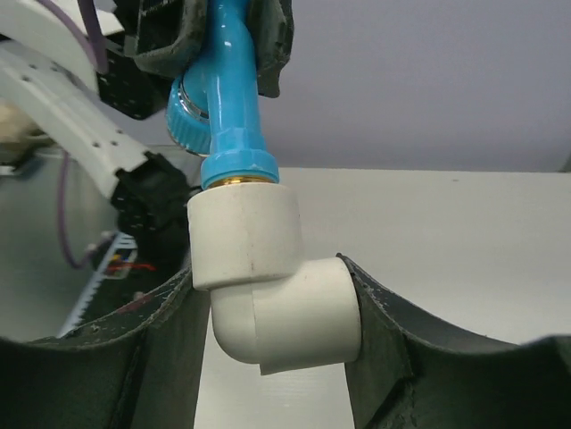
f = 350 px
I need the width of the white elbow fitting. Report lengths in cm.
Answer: 5.0 centimetres
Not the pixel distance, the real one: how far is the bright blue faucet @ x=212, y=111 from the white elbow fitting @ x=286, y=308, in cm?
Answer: 7.3 centimetres
